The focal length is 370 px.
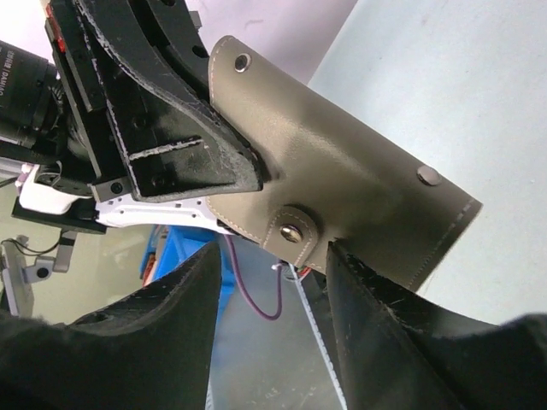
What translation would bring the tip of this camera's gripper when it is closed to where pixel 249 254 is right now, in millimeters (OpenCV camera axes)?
(-48, 80, 572)

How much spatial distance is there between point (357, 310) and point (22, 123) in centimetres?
23.3

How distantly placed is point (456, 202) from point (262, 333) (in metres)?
0.56

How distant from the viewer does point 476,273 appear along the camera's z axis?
1.121ft

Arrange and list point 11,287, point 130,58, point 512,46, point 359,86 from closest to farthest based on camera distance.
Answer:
point 130,58 < point 512,46 < point 359,86 < point 11,287

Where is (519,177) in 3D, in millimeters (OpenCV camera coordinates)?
(221, -25, 327)

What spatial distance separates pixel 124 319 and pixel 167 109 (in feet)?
0.37

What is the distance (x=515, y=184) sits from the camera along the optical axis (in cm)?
32.9

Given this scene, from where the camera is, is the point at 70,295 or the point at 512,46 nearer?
the point at 512,46

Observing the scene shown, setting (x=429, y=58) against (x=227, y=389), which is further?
(x=227, y=389)

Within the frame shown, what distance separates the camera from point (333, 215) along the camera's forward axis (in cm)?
12.9

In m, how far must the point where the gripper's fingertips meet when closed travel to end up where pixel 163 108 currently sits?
0.08

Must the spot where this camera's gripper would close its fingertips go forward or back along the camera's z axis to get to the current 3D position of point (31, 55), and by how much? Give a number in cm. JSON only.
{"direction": "forward", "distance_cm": 7.5}

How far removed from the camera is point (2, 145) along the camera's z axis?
0.24 meters

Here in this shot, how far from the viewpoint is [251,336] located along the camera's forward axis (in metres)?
0.65

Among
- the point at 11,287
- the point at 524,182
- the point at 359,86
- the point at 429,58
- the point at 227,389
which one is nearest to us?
the point at 524,182

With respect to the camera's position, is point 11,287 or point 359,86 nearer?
point 359,86

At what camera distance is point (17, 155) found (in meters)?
0.25

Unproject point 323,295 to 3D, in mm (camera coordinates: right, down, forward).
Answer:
(69, 124, 505)

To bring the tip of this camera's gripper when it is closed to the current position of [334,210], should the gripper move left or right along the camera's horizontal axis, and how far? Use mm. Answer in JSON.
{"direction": "right", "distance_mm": 21}

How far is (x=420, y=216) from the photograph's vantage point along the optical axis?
112mm

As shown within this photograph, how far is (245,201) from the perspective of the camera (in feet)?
0.51

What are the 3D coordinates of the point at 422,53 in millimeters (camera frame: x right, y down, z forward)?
(185, -188, 454)

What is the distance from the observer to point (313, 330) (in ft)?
1.67

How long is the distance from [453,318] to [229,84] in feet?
0.33

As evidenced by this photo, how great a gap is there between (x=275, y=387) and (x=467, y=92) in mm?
478
